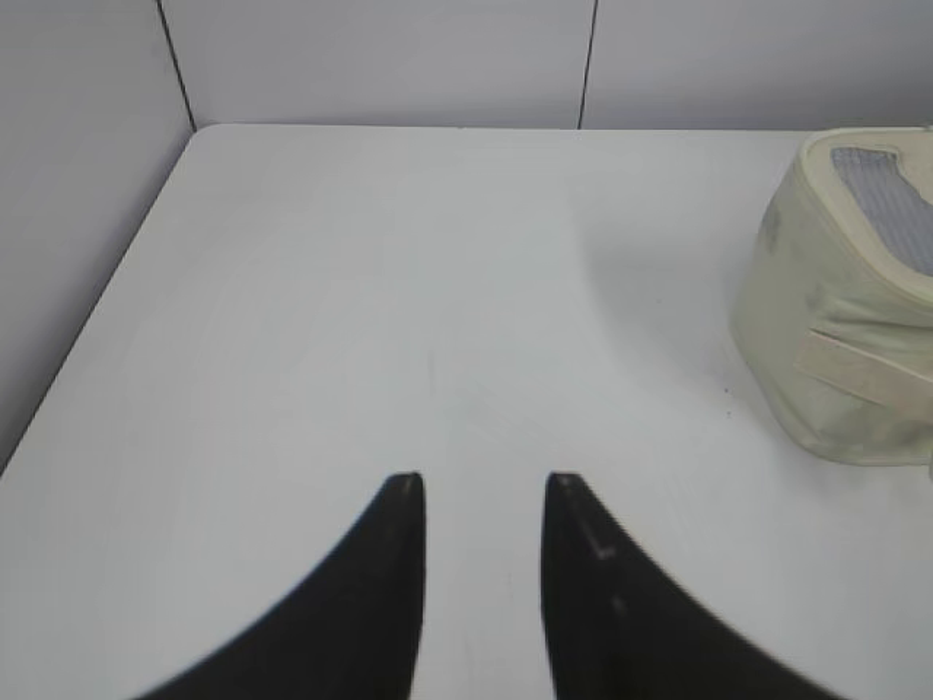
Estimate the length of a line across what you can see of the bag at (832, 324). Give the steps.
Physical size: about 19.4 cm
Opposite edges: (832, 131), (832, 458)
Size in pixels = 458 - 131 = 327 px
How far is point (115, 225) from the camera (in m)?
0.589
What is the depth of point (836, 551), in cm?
39.0
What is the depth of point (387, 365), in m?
0.486
